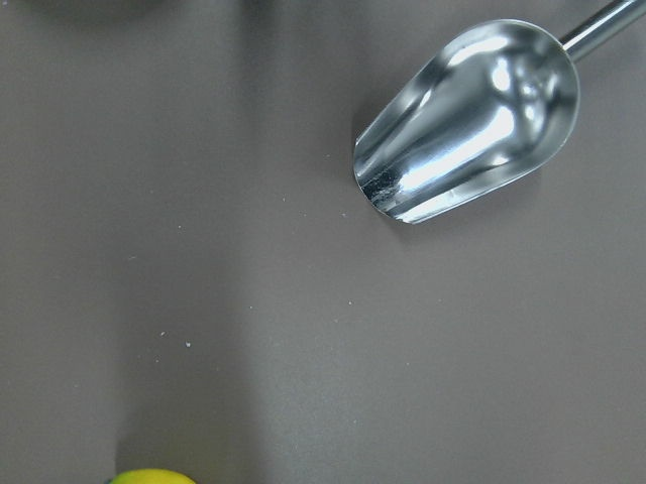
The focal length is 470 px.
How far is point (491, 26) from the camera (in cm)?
29.2
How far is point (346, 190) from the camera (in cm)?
33.3
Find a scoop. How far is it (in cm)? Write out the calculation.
Pixel: (488, 111)
Opposite edges: (450, 43), (557, 150)
Span in pixels = √((557 − 450)² + (150 − 43)²) = 151 px
True span ≈ 9.8 cm
Depth = focal length × true span ÷ span in pixels = 470 × 9.8 ÷ 151 = 30.5 cm
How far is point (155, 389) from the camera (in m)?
0.334
